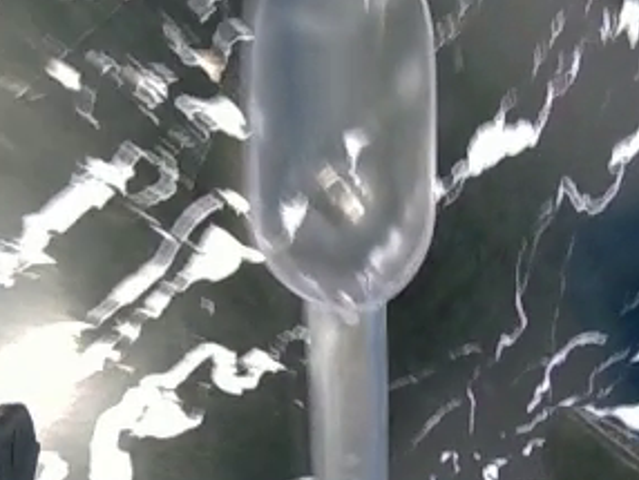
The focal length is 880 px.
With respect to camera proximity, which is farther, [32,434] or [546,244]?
[546,244]

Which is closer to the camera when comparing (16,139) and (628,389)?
(16,139)

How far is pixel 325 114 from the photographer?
0.321 meters

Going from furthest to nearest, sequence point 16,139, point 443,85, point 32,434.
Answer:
point 443,85
point 16,139
point 32,434

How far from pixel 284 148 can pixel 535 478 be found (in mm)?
161

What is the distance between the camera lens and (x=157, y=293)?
0.313 metres

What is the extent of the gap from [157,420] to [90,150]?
0.326 ft

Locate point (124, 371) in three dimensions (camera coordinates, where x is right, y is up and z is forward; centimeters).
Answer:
(-7.1, -4.8, 31.1)

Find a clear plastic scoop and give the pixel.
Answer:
(340,166)

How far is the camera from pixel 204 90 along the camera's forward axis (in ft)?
1.027

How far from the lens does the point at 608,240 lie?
0.342 metres

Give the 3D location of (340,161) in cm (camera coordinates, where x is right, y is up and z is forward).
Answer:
(0.8, 2.8, 32.2)

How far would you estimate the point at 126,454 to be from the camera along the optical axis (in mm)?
312

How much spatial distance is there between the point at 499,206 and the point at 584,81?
57 mm

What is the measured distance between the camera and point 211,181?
0.315m

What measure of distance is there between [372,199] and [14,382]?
0.144 m

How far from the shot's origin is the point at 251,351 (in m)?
0.319

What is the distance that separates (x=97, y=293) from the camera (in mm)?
309
